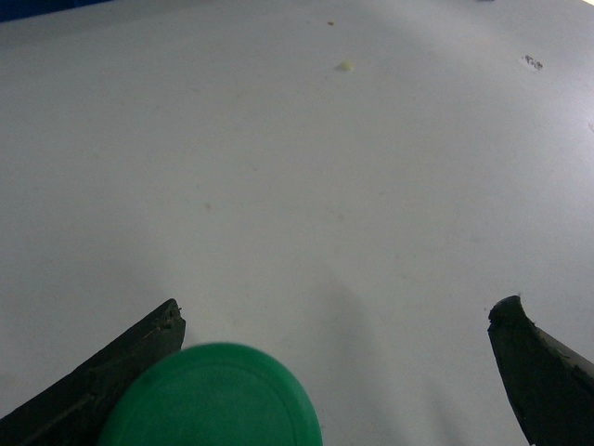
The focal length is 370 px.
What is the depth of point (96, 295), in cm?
14.5
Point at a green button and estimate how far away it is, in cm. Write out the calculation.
Pixel: (213, 394)
Edges: (124, 394), (305, 394)
Span in pixels = 305 - 124 = 181 px
True span ~ 3.5 cm
Distance = focal length * true span / span in pixels = 370 * 3.5 / 181 = 7.2 cm
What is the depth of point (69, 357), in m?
0.131
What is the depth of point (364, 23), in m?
0.297
